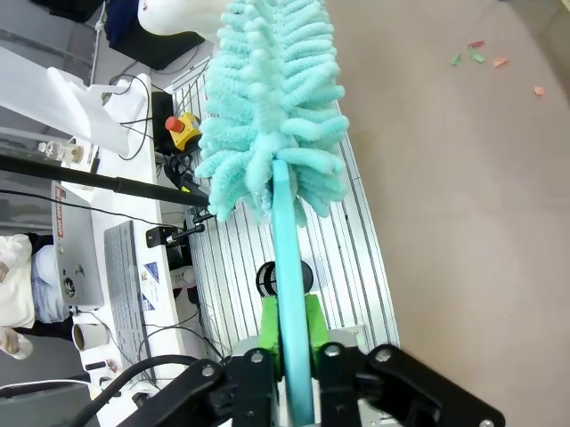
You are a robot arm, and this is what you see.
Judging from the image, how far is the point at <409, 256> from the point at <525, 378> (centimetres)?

27.8 centimetres

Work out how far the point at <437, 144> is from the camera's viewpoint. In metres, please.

0.442 metres

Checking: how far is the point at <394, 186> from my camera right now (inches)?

18.5 inches

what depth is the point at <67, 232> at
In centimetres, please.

74.6 centimetres

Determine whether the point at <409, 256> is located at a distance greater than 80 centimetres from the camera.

No

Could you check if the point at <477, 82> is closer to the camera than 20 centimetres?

No

